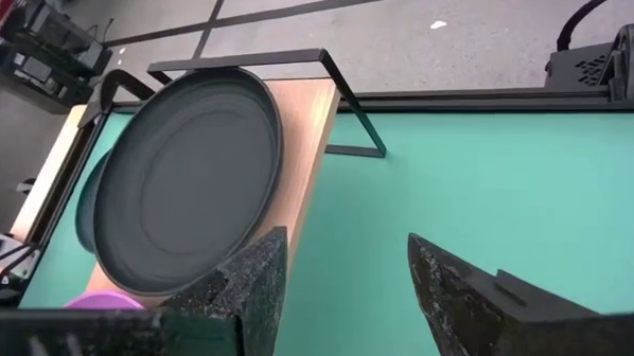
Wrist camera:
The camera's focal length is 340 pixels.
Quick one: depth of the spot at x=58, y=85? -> Around 221.0 centimetres.
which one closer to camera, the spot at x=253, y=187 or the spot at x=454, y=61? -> Pretty sure it's the spot at x=253, y=187.
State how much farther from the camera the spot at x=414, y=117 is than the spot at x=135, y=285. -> The gap is 13.7 centimetres.
